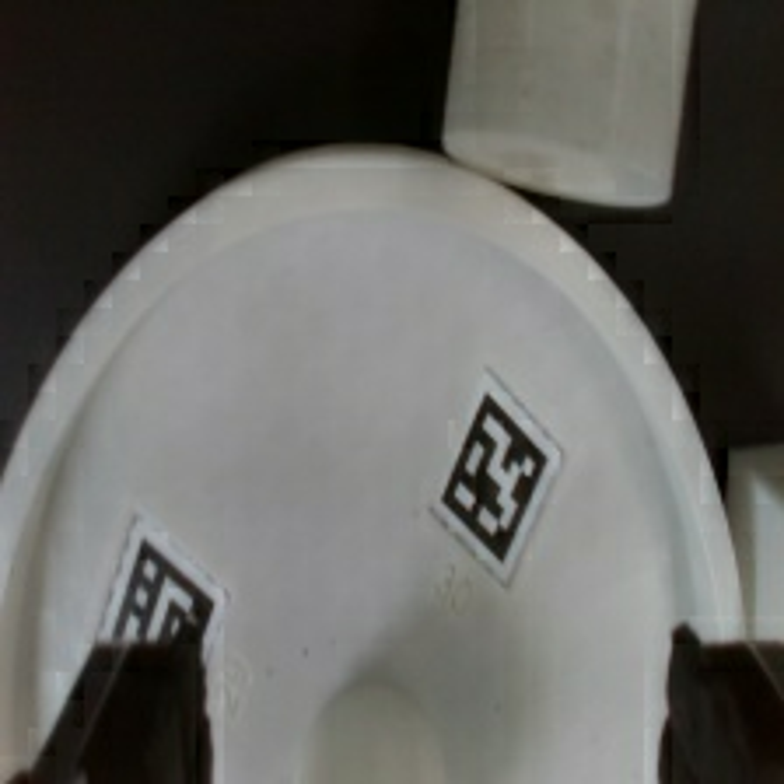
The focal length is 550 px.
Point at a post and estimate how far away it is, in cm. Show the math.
Location: (568, 89)
Opposite edges: (448, 80), (680, 107)
Span in pixels = √((680 − 448)² + (107 − 80)²) = 234 px
True span ≈ 4.0 cm
Depth = focal length × true span / span in pixels = 550 × 4.0 / 234 = 9.4 cm
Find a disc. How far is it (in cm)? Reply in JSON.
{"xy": [334, 386], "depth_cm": 13.5}
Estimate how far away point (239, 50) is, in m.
0.125
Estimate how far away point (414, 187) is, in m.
0.116
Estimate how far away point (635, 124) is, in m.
0.090
